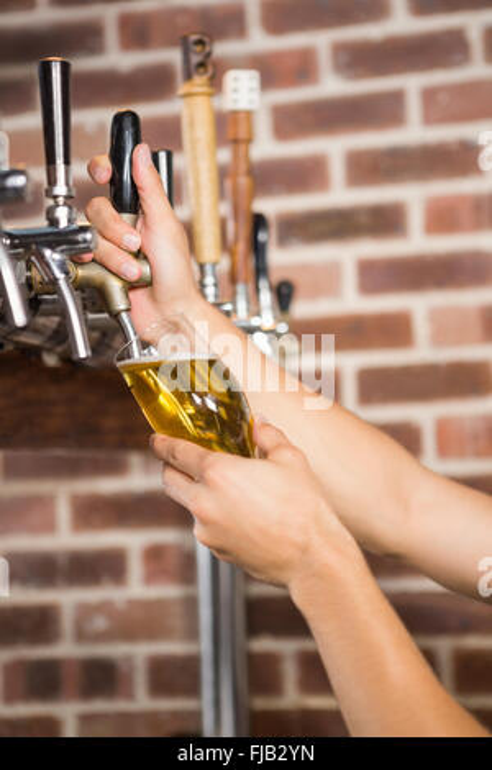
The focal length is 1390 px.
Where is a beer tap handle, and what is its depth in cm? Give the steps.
Position in the image: (202, 158)
Edge pixels: (195, 33), (209, 298)
Span in the image = √((209 − 195)² + (298 − 33)²) = 265 px
Real span ≈ 31.0 cm
Distance = focal length × real span / span in the image = 1390 × 31.0 / 265 = 162.6 cm
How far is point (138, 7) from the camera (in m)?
2.117
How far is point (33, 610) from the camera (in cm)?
212.7
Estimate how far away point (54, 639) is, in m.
2.125
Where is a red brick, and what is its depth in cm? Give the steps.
Position in the image: (400, 54)
Edge pixels: (333, 61), (468, 46)
Span in the image = √((468 − 333)² + (61 − 46)²) = 136 px
Real span ≈ 19.8 cm
Distance = focal length × real span / span in the image = 1390 × 19.8 / 136 = 202.4 cm
